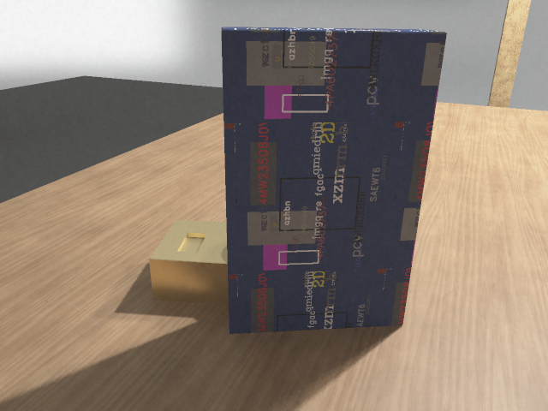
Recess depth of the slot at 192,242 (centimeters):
0.5
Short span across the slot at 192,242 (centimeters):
1.9
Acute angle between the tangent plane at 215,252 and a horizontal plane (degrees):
0
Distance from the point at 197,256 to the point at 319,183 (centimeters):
14.1
